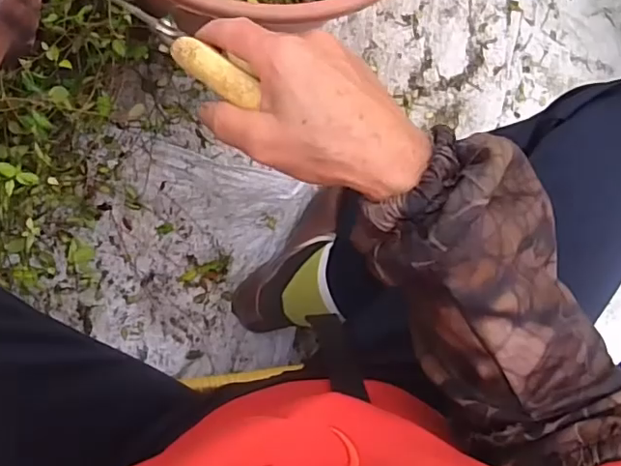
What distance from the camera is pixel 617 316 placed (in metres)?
0.78

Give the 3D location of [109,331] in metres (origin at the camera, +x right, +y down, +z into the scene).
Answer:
(-0.226, 0.113, 0.640)

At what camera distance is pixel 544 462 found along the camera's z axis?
285mm

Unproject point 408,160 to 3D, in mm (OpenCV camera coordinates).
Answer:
(47, -35, 282)

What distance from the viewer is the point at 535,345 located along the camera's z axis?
0.30m

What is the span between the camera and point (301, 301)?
0.54m

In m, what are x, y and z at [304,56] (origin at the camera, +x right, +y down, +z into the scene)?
(-0.001, -0.085, 0.278)

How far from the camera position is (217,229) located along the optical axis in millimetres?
652

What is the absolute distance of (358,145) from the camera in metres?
0.28

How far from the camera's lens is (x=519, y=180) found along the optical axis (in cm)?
32.0

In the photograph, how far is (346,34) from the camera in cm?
67.3

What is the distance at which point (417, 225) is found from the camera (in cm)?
27.9
